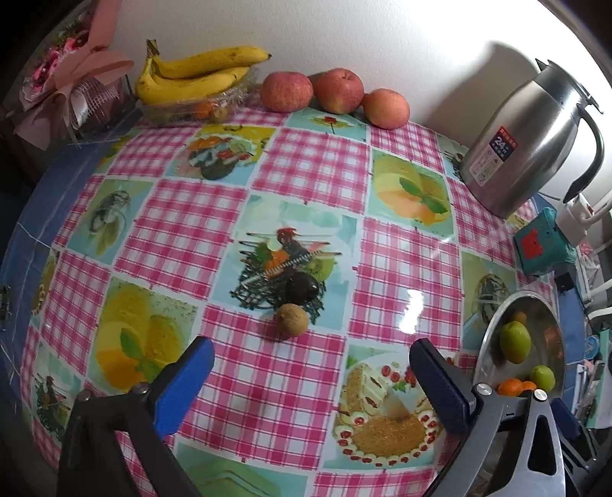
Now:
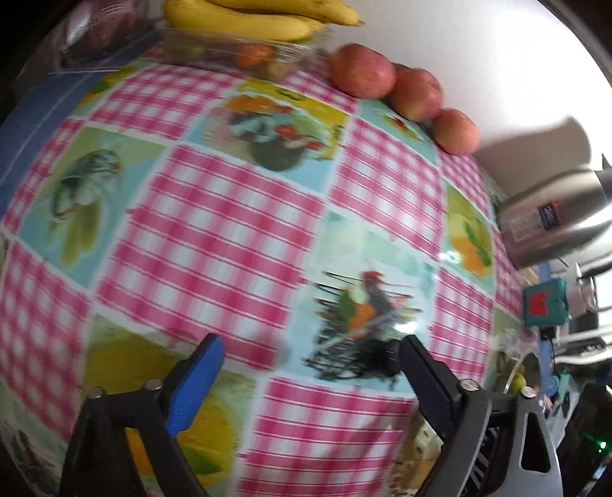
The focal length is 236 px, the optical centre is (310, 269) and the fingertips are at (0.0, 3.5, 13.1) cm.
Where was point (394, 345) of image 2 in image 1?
[296, 279]
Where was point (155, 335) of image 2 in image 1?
[143, 283]
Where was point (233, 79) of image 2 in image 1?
[194, 129]
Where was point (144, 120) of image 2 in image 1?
[140, 169]
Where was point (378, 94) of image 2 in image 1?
[300, 103]
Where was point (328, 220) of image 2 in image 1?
[249, 200]
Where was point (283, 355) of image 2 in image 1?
[215, 289]
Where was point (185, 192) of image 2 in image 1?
[164, 204]
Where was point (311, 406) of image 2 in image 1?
[234, 328]
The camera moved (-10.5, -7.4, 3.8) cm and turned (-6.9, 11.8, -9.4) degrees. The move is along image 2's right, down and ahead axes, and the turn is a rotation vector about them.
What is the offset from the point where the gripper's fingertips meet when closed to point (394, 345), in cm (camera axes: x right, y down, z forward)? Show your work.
Match in image 1: (296, 279)
Lens distortion: small
Without the rotation = (296, 279) rotated by (6.9, -11.8, 9.4) degrees = (247, 244)
Disparity in x = 247 - 394 = -147 px
Pixels from centre = 247 - 310 = -63 px
Depth = (focal length * move right - pixels from centre * move ahead) / disparity = (236 * (-10.5) - (-63) * 3.8) / (-147) = (-2478 - (-239.4)) / (-147) = -2238.6 / (-147) = 15.2 cm
Right of the camera ≈ 6.0 cm
Down from the camera ≈ 5.3 cm
From the fingertips = (right, down, depth) - fingertips = (6.0, 5.3, 15.2) - (0.0, 3.5, 13.1) = (6.0, 1.8, 2.1) cm
Between the fingers? no
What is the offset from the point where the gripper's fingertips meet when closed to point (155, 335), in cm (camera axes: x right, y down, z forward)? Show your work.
Match in image 1: (143, 283)
Lens distortion: too large to triangulate
Depth by eye ≈ 11.1 cm
Right of the camera ≈ -9.0 cm
Down from the camera ≈ 3.9 cm
From the fingertips = (right, down, depth) - fingertips = (-9.0, 3.9, 11.1) - (0.0, 3.5, 13.1) = (-9.0, 0.4, -2.0) cm
Between the fingers? no
